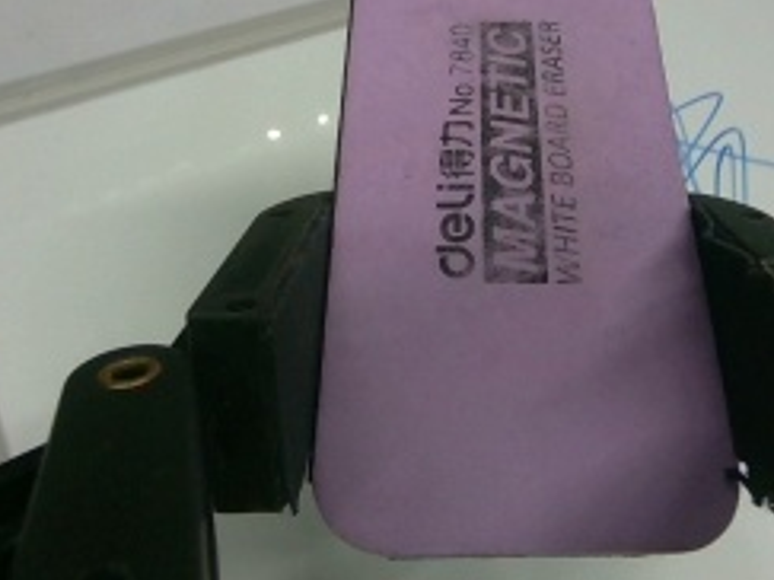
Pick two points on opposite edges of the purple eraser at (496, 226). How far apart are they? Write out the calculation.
Actual span ≈ 4.6 cm
Opposite edges: (335, 229), (688, 224)
Span in the image = √((688 − 335)² + (229 − 224)²) = 353 px
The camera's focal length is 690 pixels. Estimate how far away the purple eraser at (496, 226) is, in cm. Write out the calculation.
Distance = focal length × actual span / span in the image = 690 × 4.6 / 353 = 9.0 cm
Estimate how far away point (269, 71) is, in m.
0.244
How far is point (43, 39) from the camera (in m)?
0.248
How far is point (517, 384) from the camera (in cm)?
8.4
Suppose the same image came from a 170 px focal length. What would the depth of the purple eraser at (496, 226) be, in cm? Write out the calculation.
Distance = focal length × actual span / span in the image = 170 × 4.6 / 353 = 2.2 cm
